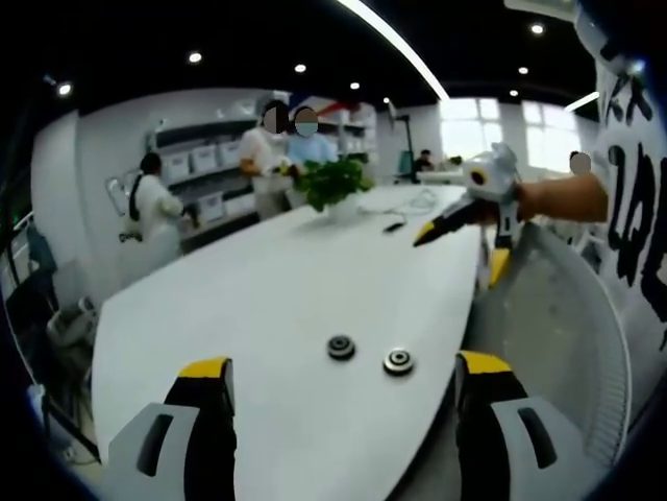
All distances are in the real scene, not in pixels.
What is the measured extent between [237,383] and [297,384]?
99 mm

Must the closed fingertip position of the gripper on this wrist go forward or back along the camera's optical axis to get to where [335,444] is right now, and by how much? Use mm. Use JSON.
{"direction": "forward", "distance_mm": 69}

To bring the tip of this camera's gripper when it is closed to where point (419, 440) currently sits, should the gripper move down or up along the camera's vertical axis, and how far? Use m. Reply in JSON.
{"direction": "down", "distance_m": 0.145}

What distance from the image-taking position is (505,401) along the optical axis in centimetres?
5.3

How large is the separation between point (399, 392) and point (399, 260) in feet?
1.27

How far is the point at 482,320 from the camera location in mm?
333

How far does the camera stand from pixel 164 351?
33.1 centimetres

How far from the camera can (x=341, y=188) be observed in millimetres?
908

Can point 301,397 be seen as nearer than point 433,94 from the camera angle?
Yes

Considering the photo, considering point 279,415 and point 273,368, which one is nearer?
point 279,415

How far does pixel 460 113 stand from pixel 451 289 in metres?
4.90

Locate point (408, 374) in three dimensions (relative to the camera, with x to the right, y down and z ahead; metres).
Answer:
(0.092, 0.160, 0.264)

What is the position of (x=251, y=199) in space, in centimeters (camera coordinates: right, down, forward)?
(-110.3, -70.2, 253.1)

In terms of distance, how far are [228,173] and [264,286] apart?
97.88 inches

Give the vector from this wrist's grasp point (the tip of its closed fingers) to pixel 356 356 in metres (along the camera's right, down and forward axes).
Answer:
(0.021, 0.091, 0.194)

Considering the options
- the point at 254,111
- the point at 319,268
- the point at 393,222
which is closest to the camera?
the point at 319,268

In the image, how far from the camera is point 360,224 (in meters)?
0.93

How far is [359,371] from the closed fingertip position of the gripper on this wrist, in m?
0.20

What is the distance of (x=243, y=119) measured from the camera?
1928mm

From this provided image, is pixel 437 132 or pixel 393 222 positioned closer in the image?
pixel 393 222

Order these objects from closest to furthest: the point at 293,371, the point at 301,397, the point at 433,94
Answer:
1. the point at 301,397
2. the point at 293,371
3. the point at 433,94

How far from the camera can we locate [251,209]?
2.48 meters

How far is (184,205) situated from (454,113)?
5092 millimetres

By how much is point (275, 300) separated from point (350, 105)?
4247 mm

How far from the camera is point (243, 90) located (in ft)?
7.43

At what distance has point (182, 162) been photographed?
156.5 centimetres

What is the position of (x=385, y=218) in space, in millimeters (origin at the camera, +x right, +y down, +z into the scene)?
(199, -172, 981)
